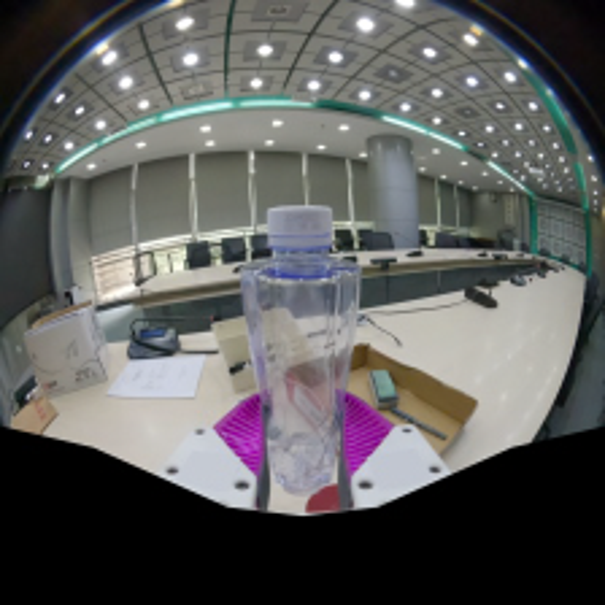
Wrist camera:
Operator: Compare the depth of the cardboard box at (419, 401) and the spot at (274, 203); which is closer to the camera? Answer in a sentence.
Robot: Between the cardboard box at (419, 401) and the spot at (274, 203), the one more in the foreground is the cardboard box at (419, 401).
Operator: Report the point-to-point distance between the cardboard box at (419, 401) and the spot at (365, 149). A rough figure will do. Answer in a sentence.
Robot: As the crow flies, the cardboard box at (419, 401) to the spot at (365, 149) is 6.0 m.
Operator: Which object lies further away from the lens, the spot at (411, 325) or the spot at (446, 363)? Answer in a sentence.
Robot: For the spot at (411, 325) versus the spot at (446, 363), the deeper object is the spot at (411, 325).
Operator: Estimate the distance from the camera to the spot at (365, 149). A rough figure will do. Answer in a sentence.
Robot: The distance from the camera to the spot at (365, 149) is 4.8 m.
Operator: is the spot at (174, 160) behind the spot at (284, 158) depth-wise
(yes/no)
Robot: No.
